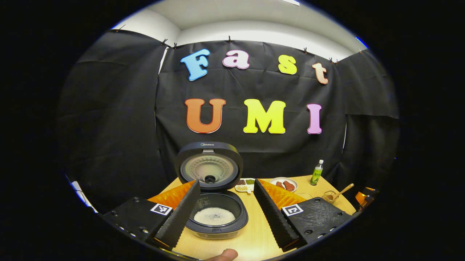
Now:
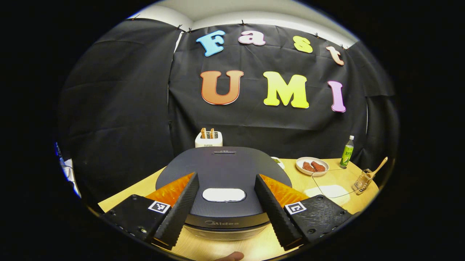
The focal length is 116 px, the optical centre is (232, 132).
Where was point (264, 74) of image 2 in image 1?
[245, 102]
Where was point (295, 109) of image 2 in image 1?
[272, 135]
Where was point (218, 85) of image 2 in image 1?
[201, 113]
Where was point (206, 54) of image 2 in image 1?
[190, 78]
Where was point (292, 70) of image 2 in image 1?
[272, 96]
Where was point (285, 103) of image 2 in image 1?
[263, 130]
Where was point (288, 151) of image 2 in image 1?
[264, 172]
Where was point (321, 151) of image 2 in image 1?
[295, 169]
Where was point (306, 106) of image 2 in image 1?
[283, 131]
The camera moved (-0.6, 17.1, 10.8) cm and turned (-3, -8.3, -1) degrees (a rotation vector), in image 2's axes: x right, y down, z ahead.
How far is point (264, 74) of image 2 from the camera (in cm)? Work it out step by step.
Match in image 1: (245, 102)
Lens distortion: too large to triangulate
Depth ≈ 71.3 cm
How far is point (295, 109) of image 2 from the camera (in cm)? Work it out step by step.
Match in image 1: (272, 135)
Lens distortion: too large to triangulate
Depth ≈ 72.1 cm
